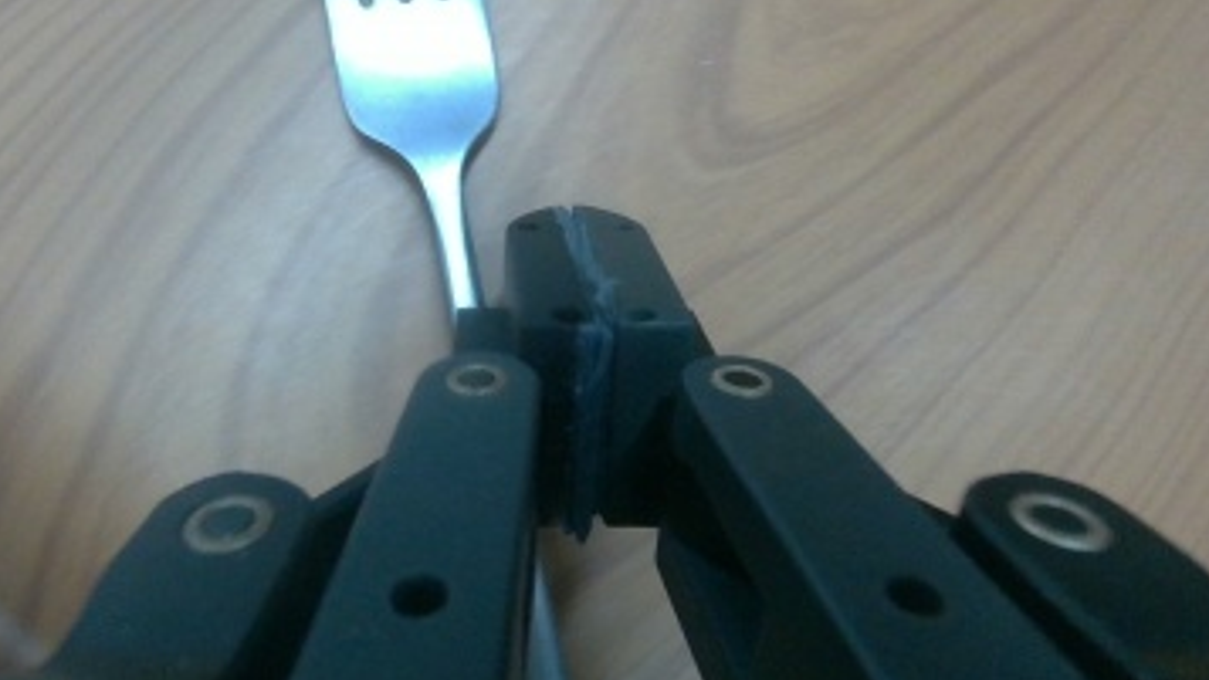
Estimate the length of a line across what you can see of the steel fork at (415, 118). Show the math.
Real size ≈ 2.1 cm
Endpoints: (358, 128), (495, 105)
Size in the image = sqrt((495 - 358)^2 + (128 - 105)^2) = 139 px
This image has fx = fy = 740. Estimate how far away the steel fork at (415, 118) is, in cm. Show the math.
Depth = focal length * real size / size in the image = 740 * 2.1 / 139 = 11.2 cm
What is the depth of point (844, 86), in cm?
12.2
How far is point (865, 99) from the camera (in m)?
0.123
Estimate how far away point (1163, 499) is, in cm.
12.6
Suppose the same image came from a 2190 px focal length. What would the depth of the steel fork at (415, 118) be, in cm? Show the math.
Depth = focal length * real size / size in the image = 2190 * 2.1 / 139 = 33.1 cm
